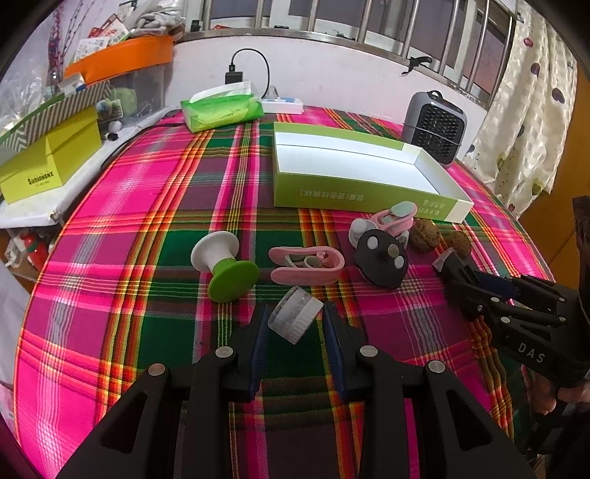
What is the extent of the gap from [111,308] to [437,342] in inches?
9.13

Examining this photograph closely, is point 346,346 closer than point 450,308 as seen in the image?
Yes

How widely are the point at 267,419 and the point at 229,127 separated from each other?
0.388 metres

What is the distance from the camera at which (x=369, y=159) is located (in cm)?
30.0

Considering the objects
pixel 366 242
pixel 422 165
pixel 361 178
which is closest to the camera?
pixel 366 242

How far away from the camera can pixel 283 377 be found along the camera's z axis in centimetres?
11.0

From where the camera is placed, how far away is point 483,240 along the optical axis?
225 millimetres

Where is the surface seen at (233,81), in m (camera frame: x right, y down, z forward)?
(-0.130, -0.355, 0.367)

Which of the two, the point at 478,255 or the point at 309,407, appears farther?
the point at 478,255

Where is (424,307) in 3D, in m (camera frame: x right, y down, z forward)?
(0.100, 0.043, 0.150)

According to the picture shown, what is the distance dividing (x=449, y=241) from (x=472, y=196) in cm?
20.4

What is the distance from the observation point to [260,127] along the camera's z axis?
34.3 centimetres

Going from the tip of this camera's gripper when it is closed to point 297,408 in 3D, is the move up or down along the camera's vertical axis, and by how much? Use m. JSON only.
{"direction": "down", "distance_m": 0.048}

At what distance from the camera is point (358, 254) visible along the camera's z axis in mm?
154

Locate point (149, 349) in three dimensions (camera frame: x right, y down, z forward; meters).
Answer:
(-0.087, 0.059, 0.106)

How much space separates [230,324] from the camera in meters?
0.127

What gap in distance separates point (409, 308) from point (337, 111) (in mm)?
551

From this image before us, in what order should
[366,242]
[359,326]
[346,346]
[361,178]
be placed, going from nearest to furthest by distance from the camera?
[346,346], [359,326], [366,242], [361,178]

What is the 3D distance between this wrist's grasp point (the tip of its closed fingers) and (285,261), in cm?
3.5

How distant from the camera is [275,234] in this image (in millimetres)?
180

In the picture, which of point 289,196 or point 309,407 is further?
point 289,196

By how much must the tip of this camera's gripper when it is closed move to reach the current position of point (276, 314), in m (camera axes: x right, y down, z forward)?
(-0.009, -0.004, -0.024)

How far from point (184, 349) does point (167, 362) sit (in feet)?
0.047

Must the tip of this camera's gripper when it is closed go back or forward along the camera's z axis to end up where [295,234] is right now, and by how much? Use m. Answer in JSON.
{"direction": "forward", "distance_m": 0.053}

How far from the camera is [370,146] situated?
301mm

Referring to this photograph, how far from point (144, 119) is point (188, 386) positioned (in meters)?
0.583

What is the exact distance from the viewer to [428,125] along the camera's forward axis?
0.963 ft
